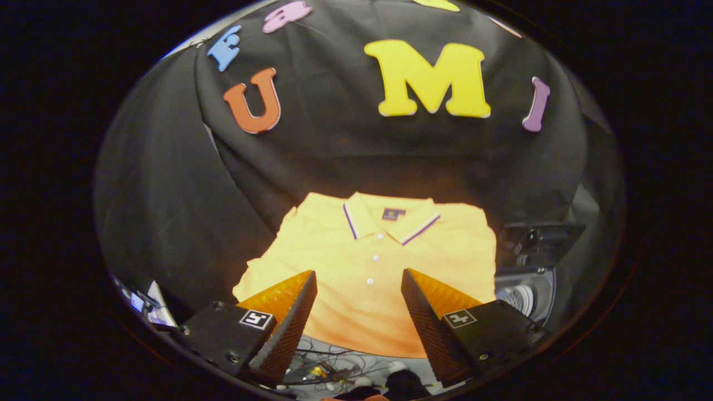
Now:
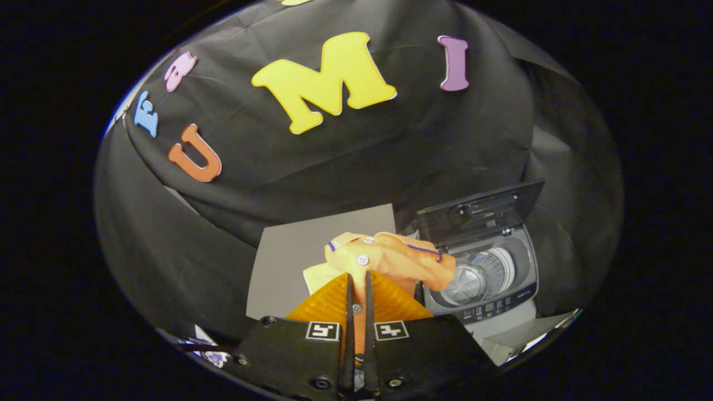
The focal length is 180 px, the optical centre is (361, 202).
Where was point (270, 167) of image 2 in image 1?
[325, 145]
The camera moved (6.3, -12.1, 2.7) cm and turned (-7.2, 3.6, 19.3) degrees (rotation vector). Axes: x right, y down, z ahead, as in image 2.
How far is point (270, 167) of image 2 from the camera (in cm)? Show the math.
Match in image 1: (325, 145)
Lens distortion: too large to triangulate
Depth by eye ~ 58.3 cm
